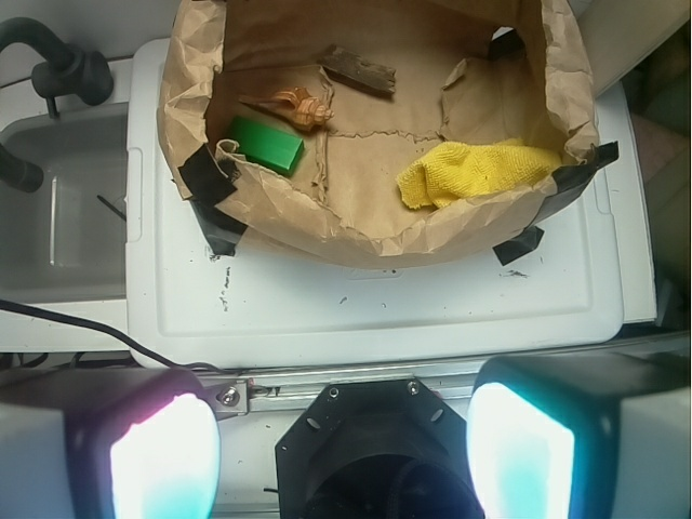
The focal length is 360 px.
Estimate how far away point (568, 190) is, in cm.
17.1
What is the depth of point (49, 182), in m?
0.378
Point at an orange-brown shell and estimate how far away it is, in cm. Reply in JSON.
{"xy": [295, 106], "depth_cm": 27.5}
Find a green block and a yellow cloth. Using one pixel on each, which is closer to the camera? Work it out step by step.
Green block: pixel (264, 144), depth ≈ 28.5 cm
Yellow cloth: pixel (473, 170), depth ≈ 25.8 cm
Depths: 25.8 < 28.5
Answer: yellow cloth
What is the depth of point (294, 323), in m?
0.288
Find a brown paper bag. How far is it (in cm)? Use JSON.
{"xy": [357, 242], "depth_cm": 15.9}
